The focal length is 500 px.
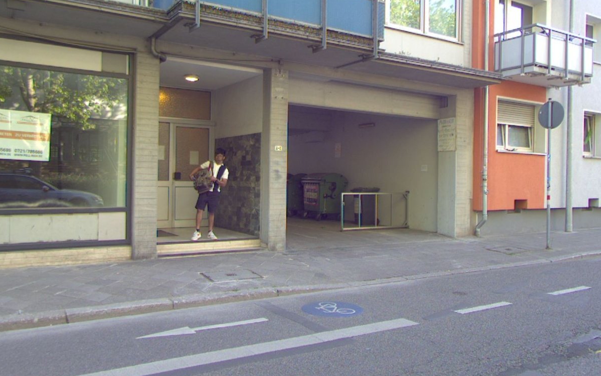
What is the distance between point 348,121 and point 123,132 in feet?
29.8

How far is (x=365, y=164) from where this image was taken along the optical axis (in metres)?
15.2

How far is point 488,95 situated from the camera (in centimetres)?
1278

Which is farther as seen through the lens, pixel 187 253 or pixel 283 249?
pixel 283 249

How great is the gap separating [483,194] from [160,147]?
7937mm

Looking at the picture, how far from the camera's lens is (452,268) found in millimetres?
8780

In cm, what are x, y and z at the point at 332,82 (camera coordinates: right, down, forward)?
(69, -222, 1092)

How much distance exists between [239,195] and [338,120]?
22.9 ft

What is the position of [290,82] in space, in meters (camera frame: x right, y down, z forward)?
(-0.21, -2.11, 10.30)

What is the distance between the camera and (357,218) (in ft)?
47.6

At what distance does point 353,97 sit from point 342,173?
16.3ft

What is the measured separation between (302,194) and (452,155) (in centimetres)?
527

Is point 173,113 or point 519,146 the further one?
point 519,146

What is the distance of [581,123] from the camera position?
16237 millimetres

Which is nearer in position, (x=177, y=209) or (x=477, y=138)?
(x=177, y=209)

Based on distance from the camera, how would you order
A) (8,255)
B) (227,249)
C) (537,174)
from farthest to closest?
(537,174), (227,249), (8,255)

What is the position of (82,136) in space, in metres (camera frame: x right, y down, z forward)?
(-5.18, -1.16, 11.38)

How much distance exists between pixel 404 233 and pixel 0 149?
28.1 feet

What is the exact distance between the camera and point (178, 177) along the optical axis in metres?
11.0

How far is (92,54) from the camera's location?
7.60 meters

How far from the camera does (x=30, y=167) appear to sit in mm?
19375

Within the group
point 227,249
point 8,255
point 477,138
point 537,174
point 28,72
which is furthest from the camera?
point 537,174

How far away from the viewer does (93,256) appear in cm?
775
